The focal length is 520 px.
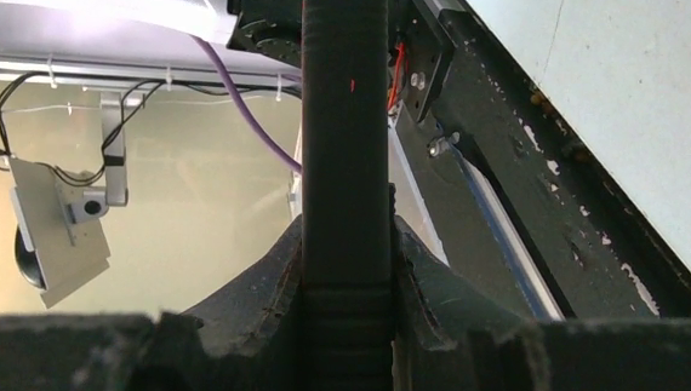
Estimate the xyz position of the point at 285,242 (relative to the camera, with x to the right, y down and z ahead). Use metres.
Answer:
(-0.014, 0.011, 0.119)

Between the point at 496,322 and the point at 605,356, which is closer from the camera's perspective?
the point at 605,356

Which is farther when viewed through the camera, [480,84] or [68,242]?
[68,242]

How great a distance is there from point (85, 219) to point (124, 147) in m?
0.14

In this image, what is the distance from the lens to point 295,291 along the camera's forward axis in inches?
3.94

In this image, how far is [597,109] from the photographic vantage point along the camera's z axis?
230mm

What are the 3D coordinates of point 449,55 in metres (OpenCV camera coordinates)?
(0.072, -0.098, 0.359)

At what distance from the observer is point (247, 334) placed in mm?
71

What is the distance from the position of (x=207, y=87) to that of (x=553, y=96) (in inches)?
24.13

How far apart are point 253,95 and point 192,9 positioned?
44.8cm

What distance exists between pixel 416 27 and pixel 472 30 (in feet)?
0.20

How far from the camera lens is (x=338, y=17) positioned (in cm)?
10.1

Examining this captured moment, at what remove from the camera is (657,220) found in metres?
0.20

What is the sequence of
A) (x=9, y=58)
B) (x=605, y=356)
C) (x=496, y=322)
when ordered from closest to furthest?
(x=605, y=356) < (x=496, y=322) < (x=9, y=58)

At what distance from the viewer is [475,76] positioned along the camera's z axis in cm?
33.0

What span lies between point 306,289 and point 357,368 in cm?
1.7

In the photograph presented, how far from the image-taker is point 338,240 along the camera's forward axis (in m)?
0.10

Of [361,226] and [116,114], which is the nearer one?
[361,226]

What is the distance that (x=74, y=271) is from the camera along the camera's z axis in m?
0.77

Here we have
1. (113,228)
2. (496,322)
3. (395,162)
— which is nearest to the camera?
(496,322)

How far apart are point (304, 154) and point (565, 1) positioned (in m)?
0.21

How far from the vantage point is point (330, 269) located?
98 mm

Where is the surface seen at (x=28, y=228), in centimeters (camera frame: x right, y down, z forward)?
(-38.5, 3.9, 63.8)
